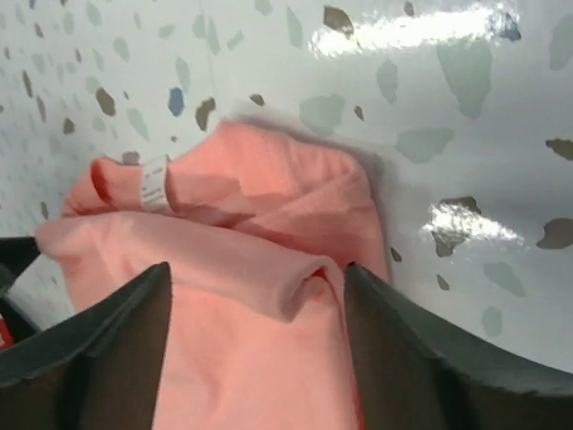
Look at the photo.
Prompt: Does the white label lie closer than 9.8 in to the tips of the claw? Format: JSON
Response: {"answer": true}

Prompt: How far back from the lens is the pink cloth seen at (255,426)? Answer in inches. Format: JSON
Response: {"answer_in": 9.2}

